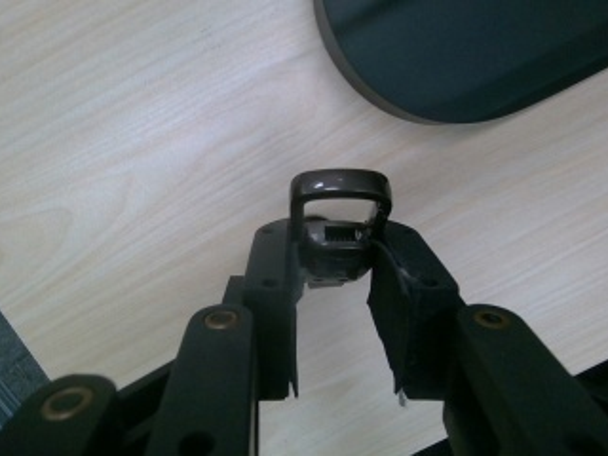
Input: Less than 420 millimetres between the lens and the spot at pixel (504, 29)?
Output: Yes.
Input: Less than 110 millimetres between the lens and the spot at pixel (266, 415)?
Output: No.
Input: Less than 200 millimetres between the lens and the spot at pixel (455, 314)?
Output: Yes.
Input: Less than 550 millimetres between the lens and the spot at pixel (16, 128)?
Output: Yes.
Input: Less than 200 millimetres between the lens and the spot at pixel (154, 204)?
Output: No.
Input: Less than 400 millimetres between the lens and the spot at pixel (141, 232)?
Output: Yes.
